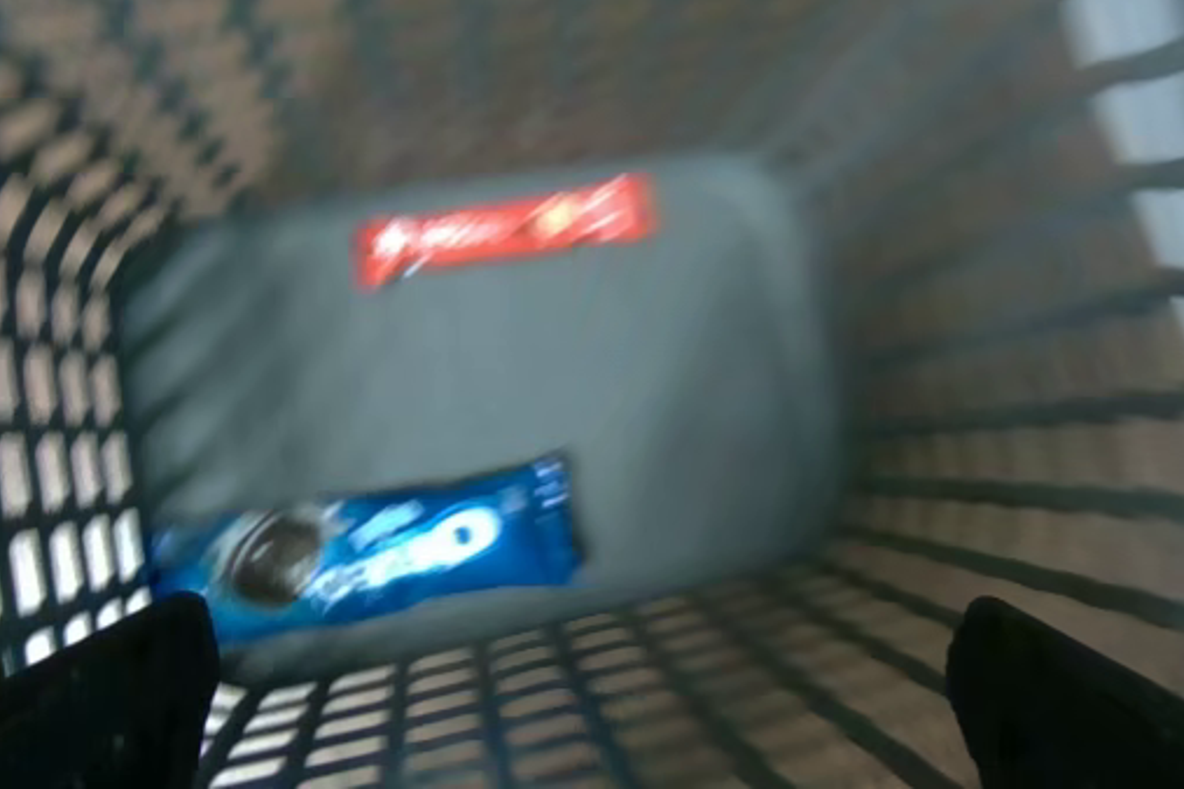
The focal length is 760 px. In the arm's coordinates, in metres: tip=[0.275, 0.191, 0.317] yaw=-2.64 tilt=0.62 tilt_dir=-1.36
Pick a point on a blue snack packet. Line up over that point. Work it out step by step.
Blue snack packet: pixel (321, 563)
Spot straight below the gripper: (460, 515)
Error right in the image ≈ -0.065 m
Error up in the image ≈ -0.023 m
Image right, in the arm's axes = (cos(yaw), sin(yaw)) = (cos(-2.64), sin(-2.64)) = (-0.877, -0.481)
Image up, in the arm's axes = (-sin(yaw), cos(yaw)) = (0.481, -0.877)
Move = error right × image right + error up × image up = -0.065 × (-0.877, -0.481) + (-0.023) × (0.481, -0.877) = (0.046, 0.051) m
New position = tip + move = (0.275, 0.191) + (0.046, 0.051) = (0.321, 0.242) m
Distance to move = √(0.046² + 0.051²) = 0.069 m
Lined up before moving (within 0.02 m)? 0.069 ≥ 0.02, so no
